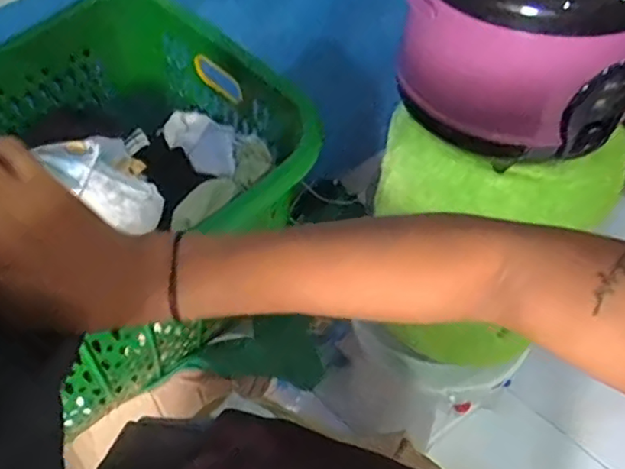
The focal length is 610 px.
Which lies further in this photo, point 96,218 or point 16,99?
point 16,99

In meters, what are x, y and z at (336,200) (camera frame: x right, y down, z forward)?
(0.053, -0.077, 1.380)

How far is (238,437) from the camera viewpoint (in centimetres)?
46.9

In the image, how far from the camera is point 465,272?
35.0cm

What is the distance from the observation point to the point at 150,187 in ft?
2.252

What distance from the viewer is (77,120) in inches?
34.68

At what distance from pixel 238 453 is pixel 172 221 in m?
0.301

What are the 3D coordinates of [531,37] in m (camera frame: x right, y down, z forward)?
(0.185, -0.167, 0.526)

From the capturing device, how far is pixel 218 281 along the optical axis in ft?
1.130

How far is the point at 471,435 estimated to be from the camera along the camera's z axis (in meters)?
1.068

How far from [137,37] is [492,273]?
2.177 ft

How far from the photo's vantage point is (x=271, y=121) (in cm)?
73.1

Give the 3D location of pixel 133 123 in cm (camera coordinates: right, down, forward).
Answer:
(-27.2, -16.8, 91.3)

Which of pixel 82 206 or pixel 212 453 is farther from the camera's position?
pixel 212 453

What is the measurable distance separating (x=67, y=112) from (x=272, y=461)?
2.062 feet

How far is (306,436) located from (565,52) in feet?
1.282

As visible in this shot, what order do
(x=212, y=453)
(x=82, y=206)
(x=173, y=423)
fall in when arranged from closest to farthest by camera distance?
(x=82, y=206), (x=212, y=453), (x=173, y=423)

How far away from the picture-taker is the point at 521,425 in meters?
1.042

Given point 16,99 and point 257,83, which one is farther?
point 16,99

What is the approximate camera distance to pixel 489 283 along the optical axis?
0.344m

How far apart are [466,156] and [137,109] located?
1.656 ft

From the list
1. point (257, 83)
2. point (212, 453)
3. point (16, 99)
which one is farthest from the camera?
point (16, 99)

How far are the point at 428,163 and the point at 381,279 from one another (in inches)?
14.07
